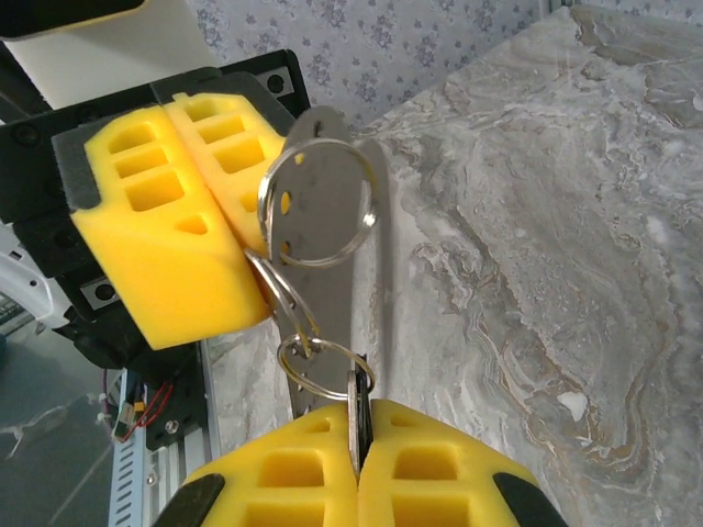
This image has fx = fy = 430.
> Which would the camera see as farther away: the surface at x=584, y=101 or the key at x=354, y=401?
surface at x=584, y=101
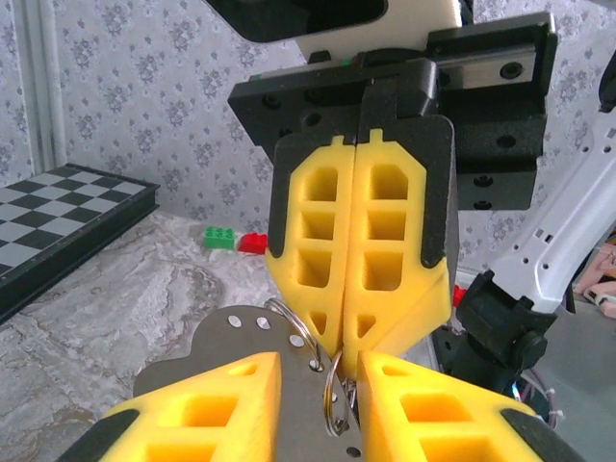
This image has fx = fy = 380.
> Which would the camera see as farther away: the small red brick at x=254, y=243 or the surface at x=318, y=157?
small red brick at x=254, y=243
